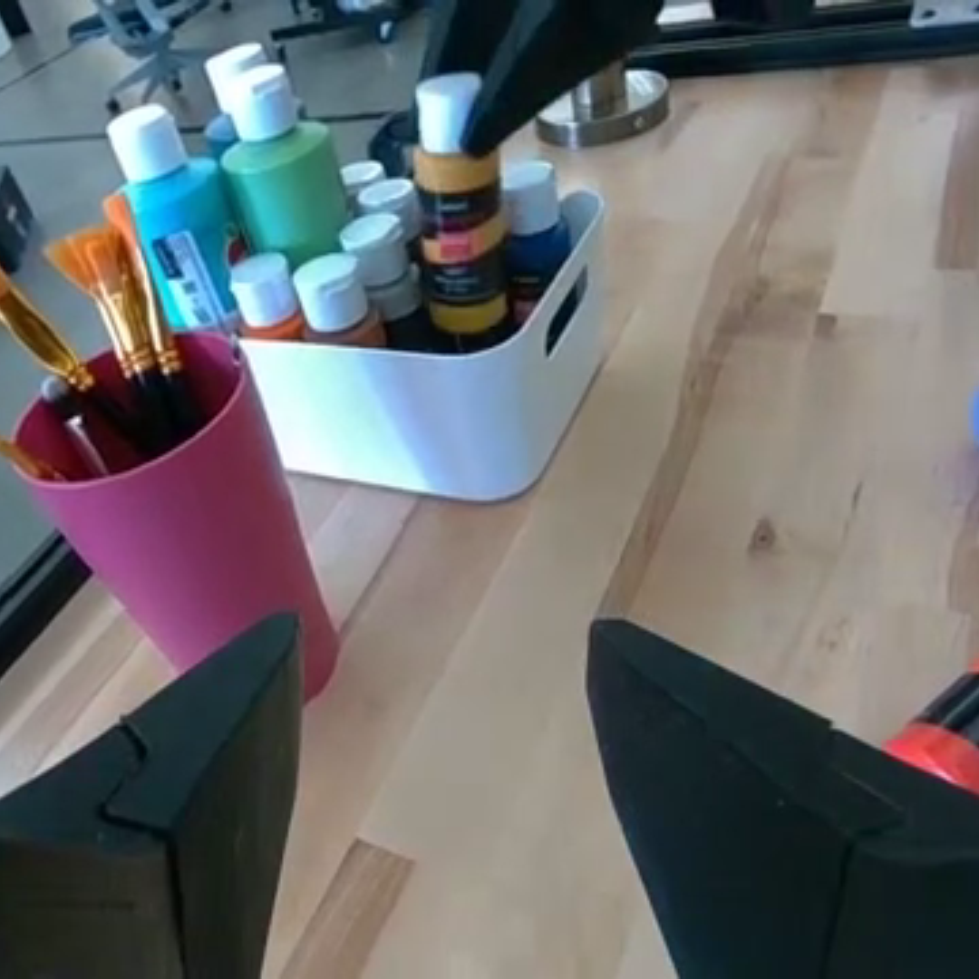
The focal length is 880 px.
Operator: If the gripper needs to reach the bottle near <284, 172>, does it go right or left from the camera's viewpoint?
Robot: left
Operator: If this photo were flipped upside down, would the white cap near <145, 131> appear below the magenta cup?
Robot: yes
Operator: Would at least one of these be false in the camera view: 'the magenta cup is left of the gripper', 'the gripper is right of the magenta cup'?
Robot: no
Operator: Reading the image from its top edge downward, does the bottle near <284, 172> come before the magenta cup?
Robot: yes
